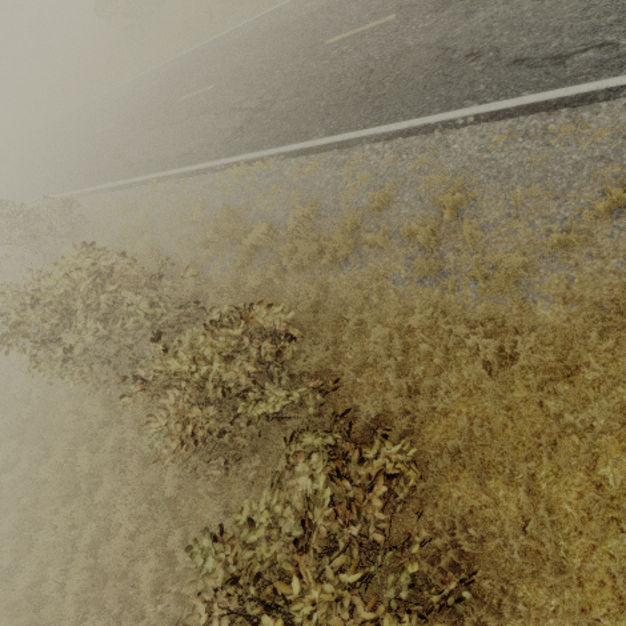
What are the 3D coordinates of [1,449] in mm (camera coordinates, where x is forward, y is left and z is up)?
(12975, 8792, -3779)

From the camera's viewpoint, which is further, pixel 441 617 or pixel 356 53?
pixel 356 53

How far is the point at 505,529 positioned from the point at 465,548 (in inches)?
20.4

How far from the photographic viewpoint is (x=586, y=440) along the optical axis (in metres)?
4.80

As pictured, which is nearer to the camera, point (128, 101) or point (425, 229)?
point (425, 229)

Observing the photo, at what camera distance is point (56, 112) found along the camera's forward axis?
97.3ft

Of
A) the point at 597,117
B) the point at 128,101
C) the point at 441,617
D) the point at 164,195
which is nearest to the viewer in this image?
the point at 441,617

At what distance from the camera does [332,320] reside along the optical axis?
309 inches

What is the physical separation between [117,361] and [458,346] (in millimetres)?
7755

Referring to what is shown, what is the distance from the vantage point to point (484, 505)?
5.55m

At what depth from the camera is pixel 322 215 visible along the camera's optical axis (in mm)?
9054

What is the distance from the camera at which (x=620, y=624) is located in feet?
14.7

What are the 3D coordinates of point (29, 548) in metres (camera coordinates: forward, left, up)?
(10.66, 6.43, -5.29)

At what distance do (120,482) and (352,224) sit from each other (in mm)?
7188

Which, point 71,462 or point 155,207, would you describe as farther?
point 155,207

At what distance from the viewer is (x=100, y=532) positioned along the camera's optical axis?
9.37 meters

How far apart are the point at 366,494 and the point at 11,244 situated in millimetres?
16438

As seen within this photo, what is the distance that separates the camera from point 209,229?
1109 cm

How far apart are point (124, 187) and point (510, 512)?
53.0 ft

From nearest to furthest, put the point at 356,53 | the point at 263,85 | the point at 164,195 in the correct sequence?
the point at 356,53 < the point at 263,85 < the point at 164,195

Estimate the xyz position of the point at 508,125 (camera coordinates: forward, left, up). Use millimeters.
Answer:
(7065, -3449, 3310)
